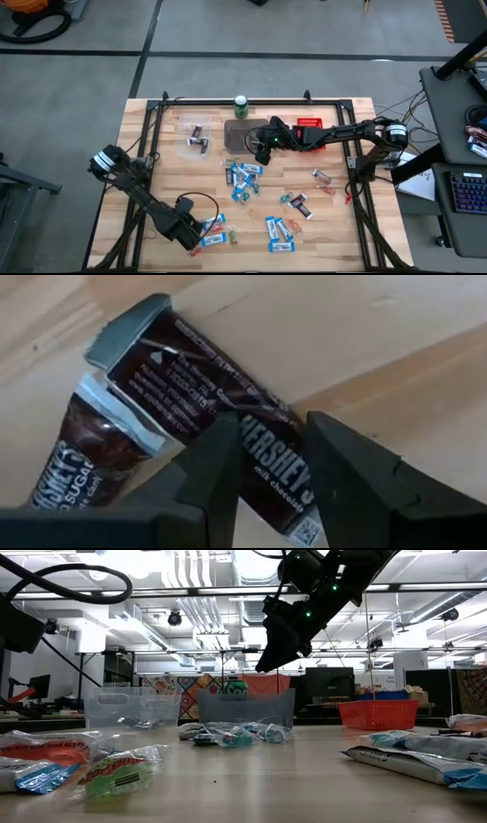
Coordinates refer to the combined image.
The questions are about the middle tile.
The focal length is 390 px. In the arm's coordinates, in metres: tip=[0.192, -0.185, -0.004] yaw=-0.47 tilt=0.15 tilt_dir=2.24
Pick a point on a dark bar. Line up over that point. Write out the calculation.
Dark bar: at (213, 404)
Going straight down, the gripper lands at: (275, 427)
Error right in the picture ≈ -0.017 m
Error up in the picture ≈ 0.007 m
Picture right, in the arm's axes = (cos(yaw), sin(yaw)) = (cos(-0.47), sin(-0.47)) = (0.892, -0.453)
Picture up, in the arm's axes = (-sin(yaw), cos(yaw)) = (0.453, 0.892)
Move = error right · picture right + error up · picture up = -0.017 · (0.892, -0.453) + 0.007 · (0.453, 0.892) = (-0.012, 0.014) m
Target = tip + move = (0.192, -0.185) + (-0.012, 0.014) = (0.180, -0.171) m
Distance to move = √((-0.012)² + 0.014²) = 0.018 m
Lined up before the move (within 0.02 m)? 0.018 < 0.02, so yes
